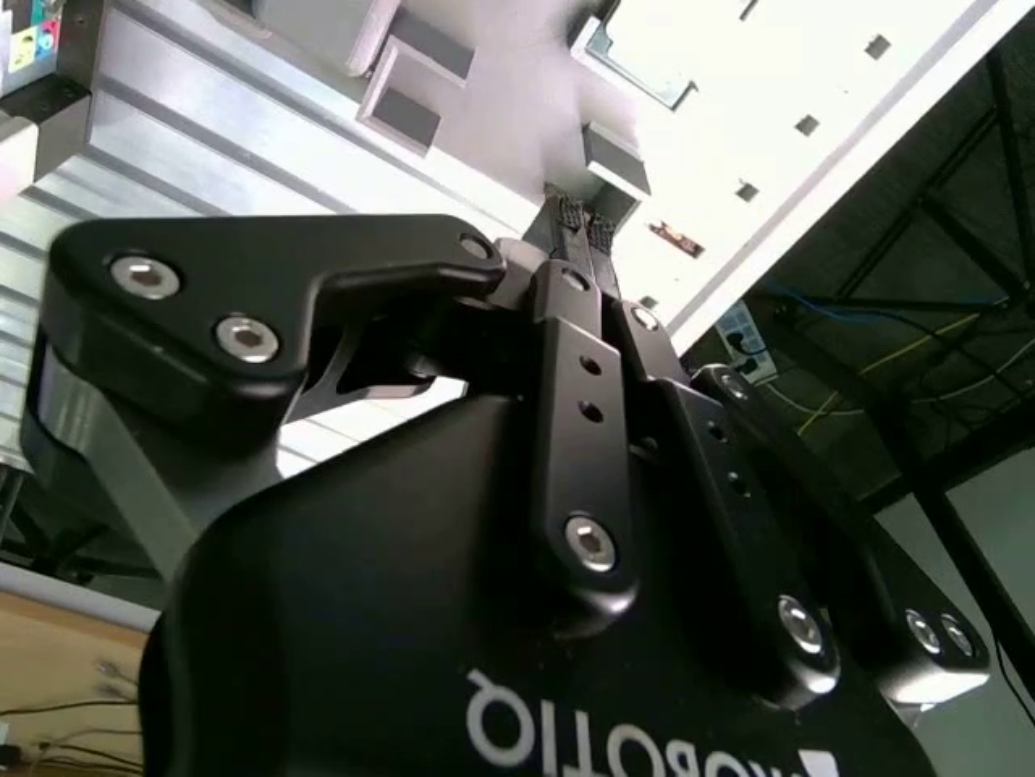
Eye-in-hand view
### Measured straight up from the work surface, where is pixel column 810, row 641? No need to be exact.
27 cm.

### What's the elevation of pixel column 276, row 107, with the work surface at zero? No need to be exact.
0 cm.

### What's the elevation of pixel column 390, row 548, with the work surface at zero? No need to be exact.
27 cm.

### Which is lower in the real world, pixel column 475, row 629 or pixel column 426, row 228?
Pixel column 426, row 228.

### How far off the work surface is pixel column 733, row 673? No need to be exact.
27 cm.

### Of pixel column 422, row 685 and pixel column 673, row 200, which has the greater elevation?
Pixel column 422, row 685.

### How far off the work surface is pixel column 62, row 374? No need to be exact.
25 cm.

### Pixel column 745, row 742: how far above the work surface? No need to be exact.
28 cm.

